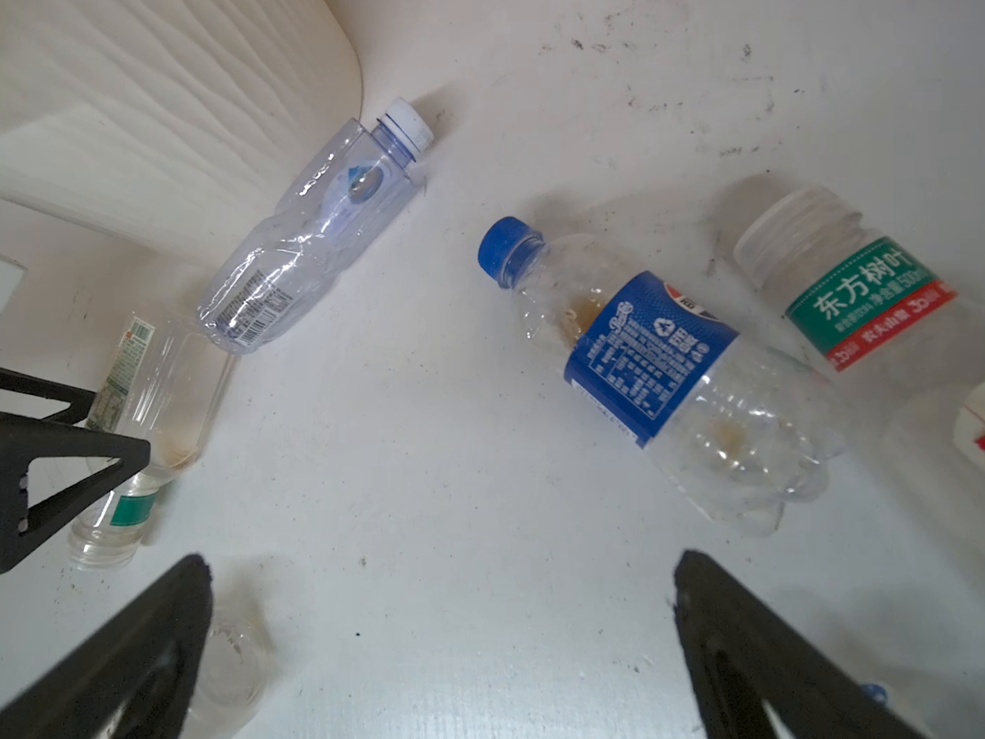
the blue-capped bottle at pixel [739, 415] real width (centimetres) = 5.4
